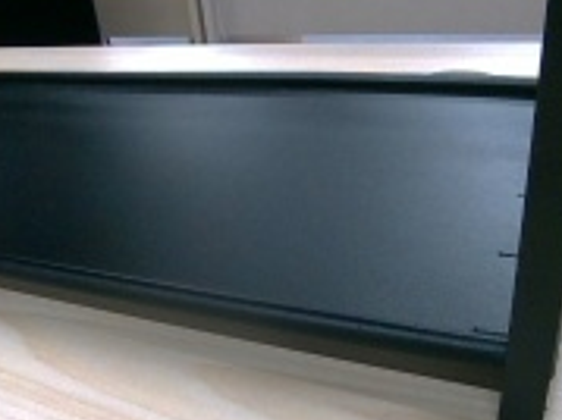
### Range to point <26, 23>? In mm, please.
1370 mm

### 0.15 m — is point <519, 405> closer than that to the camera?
no

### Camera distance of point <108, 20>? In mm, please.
1847 mm

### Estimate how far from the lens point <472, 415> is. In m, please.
0.23 m

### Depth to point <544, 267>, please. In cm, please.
19 cm

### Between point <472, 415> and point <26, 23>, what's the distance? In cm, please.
136 cm

